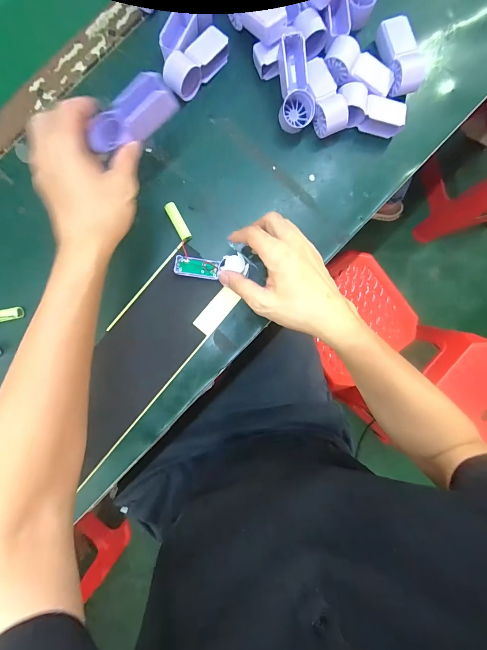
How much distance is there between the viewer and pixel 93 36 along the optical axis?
15.09 inches

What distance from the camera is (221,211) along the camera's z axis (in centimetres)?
39.5

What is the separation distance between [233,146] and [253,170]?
41mm

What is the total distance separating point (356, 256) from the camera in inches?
28.37

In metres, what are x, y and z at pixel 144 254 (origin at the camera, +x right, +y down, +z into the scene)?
(-0.134, -0.095, 0.397)

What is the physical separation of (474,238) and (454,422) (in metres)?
1.158

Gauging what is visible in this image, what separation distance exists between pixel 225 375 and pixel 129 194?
0.364 meters

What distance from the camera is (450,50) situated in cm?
41.8

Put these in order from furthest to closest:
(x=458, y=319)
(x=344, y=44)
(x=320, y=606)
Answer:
1. (x=458, y=319)
2. (x=344, y=44)
3. (x=320, y=606)

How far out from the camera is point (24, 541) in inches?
8.74

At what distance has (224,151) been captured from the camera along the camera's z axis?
39.5 centimetres

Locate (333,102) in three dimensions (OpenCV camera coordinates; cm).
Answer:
(11.3, -28.1, 37.1)

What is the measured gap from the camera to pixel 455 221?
107.3cm

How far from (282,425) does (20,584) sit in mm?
396

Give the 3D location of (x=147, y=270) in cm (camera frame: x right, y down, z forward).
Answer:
(-13.0, -7.3, 39.9)

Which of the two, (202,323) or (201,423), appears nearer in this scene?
(202,323)

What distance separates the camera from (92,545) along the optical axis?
1.013m

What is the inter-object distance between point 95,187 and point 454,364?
0.780m

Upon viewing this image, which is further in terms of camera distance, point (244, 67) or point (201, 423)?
point (201, 423)

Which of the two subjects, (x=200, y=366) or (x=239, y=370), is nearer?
(x=200, y=366)

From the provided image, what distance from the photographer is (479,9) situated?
42.5cm

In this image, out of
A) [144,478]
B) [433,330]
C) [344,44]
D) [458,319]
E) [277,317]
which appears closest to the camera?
[277,317]

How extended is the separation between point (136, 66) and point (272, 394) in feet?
1.780
